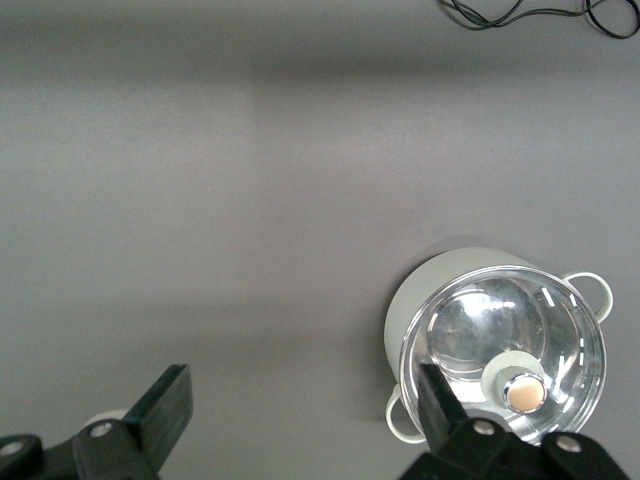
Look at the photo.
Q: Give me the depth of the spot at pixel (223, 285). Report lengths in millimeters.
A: About 577 millimeters.
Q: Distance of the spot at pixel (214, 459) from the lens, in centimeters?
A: 61.5 centimeters from the camera.
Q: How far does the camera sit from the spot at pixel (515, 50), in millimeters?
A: I'd estimate 528 millimeters.
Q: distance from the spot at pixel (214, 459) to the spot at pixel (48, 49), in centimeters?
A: Best guess: 65.7 centimeters.
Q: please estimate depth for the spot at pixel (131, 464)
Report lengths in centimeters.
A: It's about 8.8 centimeters away.
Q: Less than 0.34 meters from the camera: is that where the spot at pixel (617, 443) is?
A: nope
